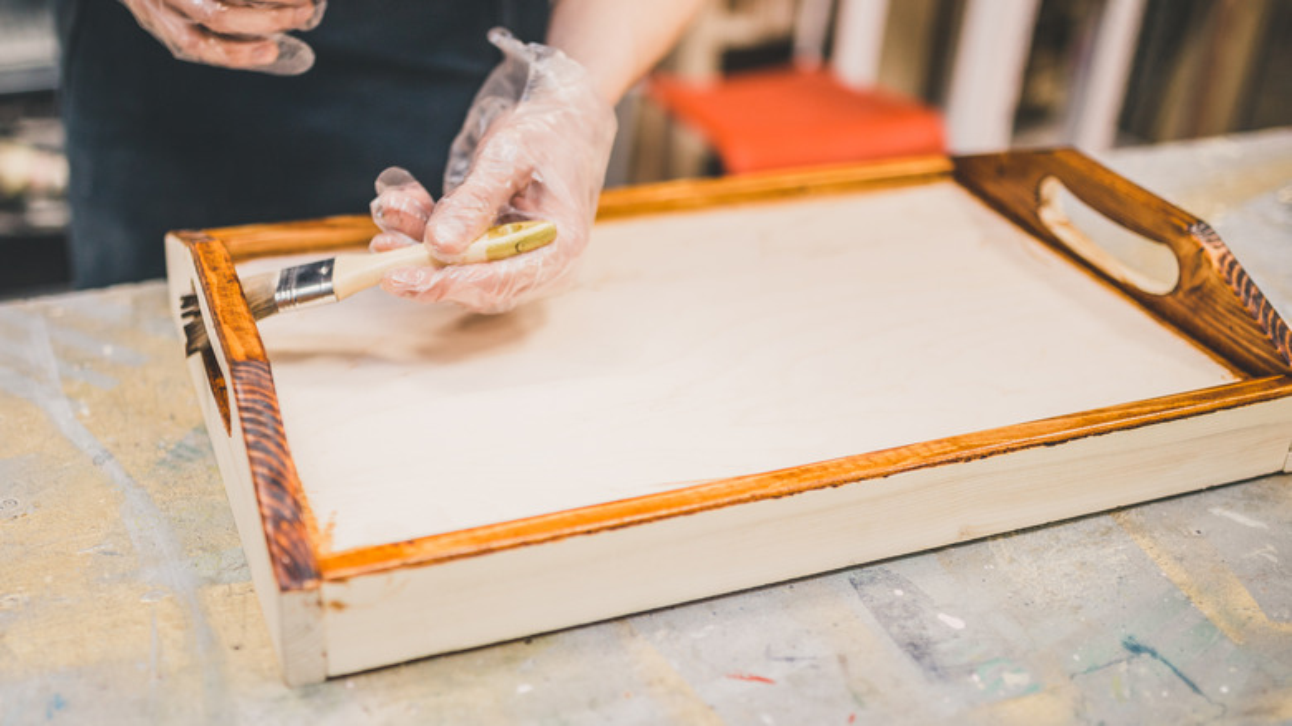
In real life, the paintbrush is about 194 mm long.
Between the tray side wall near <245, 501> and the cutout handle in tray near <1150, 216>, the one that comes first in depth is the tray side wall.
